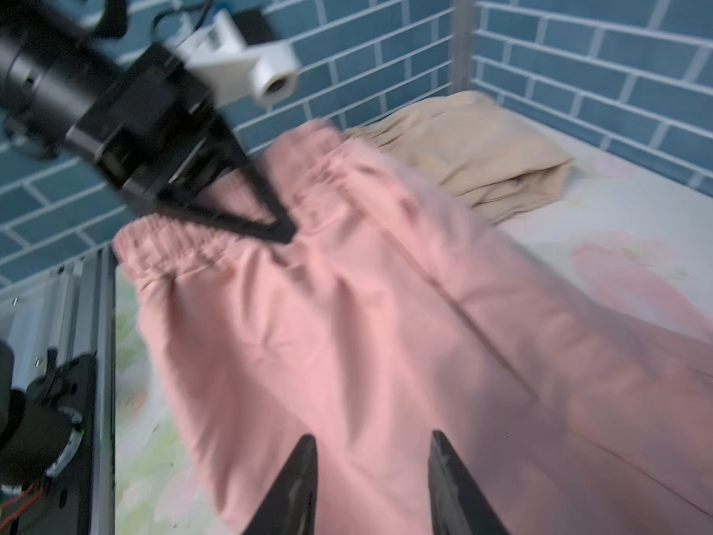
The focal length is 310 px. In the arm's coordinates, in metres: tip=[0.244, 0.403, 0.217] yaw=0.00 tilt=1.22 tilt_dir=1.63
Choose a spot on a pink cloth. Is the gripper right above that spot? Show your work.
Pink cloth: pixel (358, 329)
Going straight down, the gripper lands at: (405, 527)
Gap right in the image ≈ -0.014 m
Gap up in the image ≈ 0.084 m
Image right, in the arm's axes = (cos(yaw), sin(yaw)) = (cos(0.00), sin(0.00)) = (1.000, 0.000)
Image up, in the arm's axes = (-sin(yaw), cos(yaw)) = (0.000, 1.000)
Move = gap right · image right + gap up · image up = -0.014 · (1.000, 0.000) + 0.084 · (0.000, 1.000) = (-0.014, 0.084) m
Target = tip + move = (0.244, 0.403) + (-0.014, 0.084) = (0.230, 0.487) m
Length of the move = √((-0.014)² + 0.084²) = 0.085 m
Lined up (within 0.02 m)? 0.085 ≥ 0.02, so no
